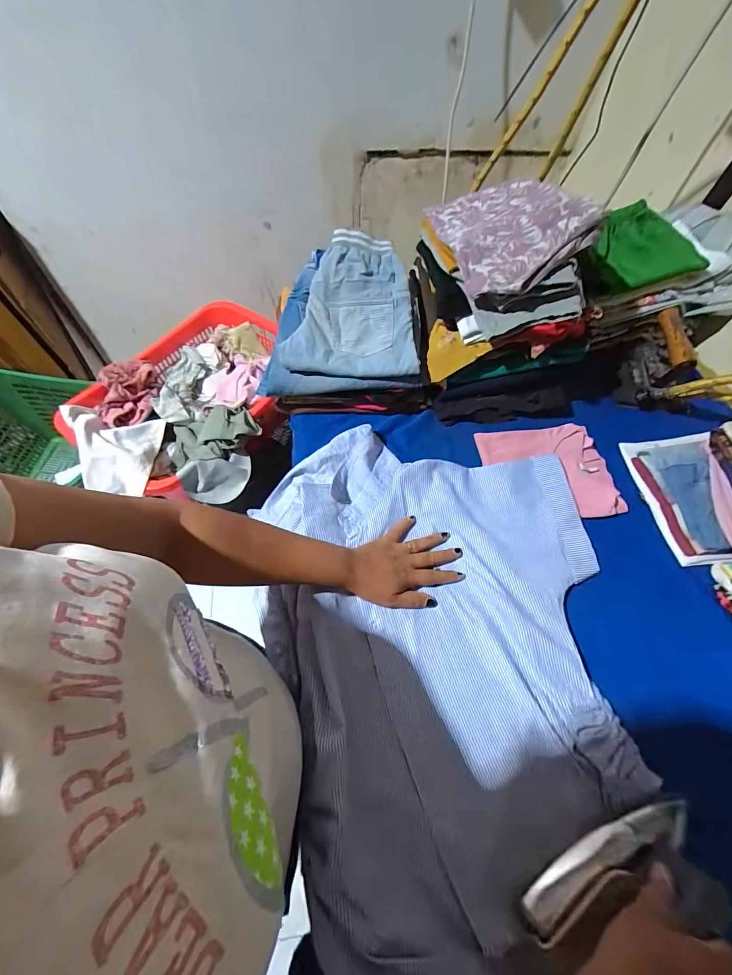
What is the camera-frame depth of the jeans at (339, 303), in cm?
61.6
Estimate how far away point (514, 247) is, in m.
0.54
